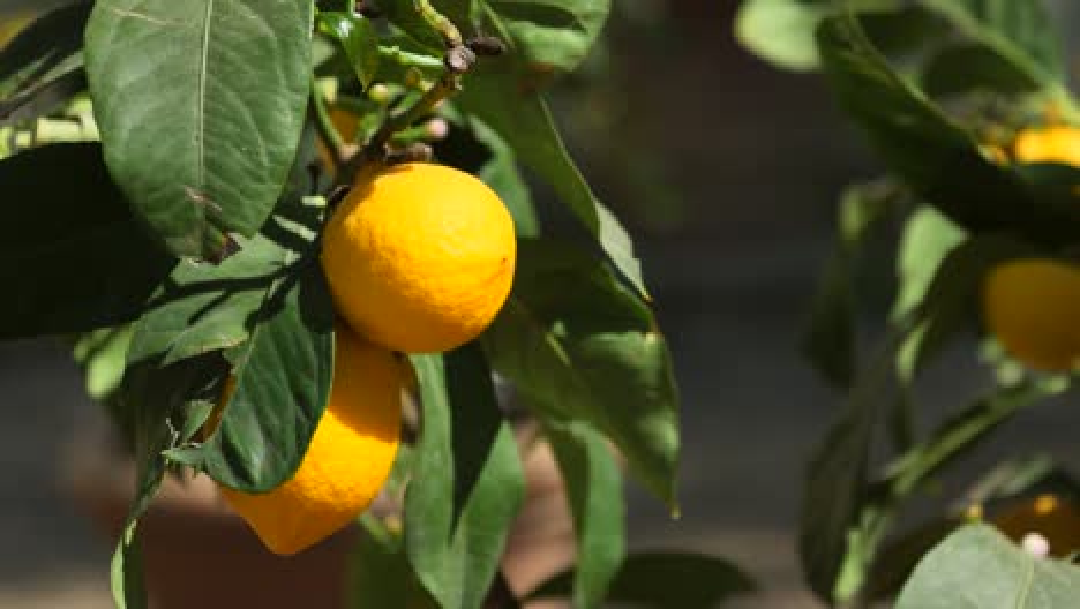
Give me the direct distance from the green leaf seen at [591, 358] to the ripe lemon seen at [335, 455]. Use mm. The green leaf seen at [591, 358] and the ripe lemon seen at [335, 455] sit about 117 mm from each other.
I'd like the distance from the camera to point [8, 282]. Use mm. The z-distance from the camera to point [8, 282] is 858 mm.
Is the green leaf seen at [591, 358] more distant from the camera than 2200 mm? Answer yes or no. no
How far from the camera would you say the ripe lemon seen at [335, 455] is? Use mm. Along the camera's viewing axis, the ripe lemon seen at [335, 455] is 860 mm out.
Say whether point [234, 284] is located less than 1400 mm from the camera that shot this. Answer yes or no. yes
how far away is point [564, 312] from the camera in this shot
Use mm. The picture puts point [564, 312] at a depth of 943 mm.
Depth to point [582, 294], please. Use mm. Point [582, 294] is at a depth of 942 mm.
